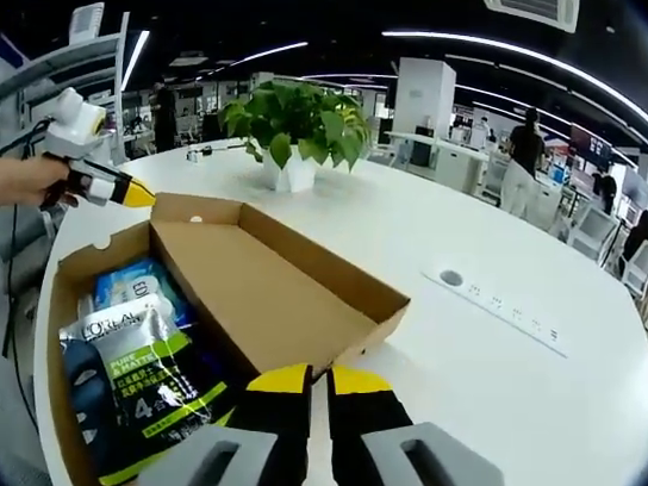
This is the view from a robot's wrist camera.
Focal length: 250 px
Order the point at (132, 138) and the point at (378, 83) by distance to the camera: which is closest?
The point at (132, 138).
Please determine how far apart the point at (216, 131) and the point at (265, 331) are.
~281 centimetres.
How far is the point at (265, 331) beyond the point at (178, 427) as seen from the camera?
~8 centimetres.
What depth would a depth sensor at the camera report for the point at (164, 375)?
~13 centimetres.
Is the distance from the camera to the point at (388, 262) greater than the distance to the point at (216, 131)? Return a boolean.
False
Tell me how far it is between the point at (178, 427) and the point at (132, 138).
~582 centimetres.
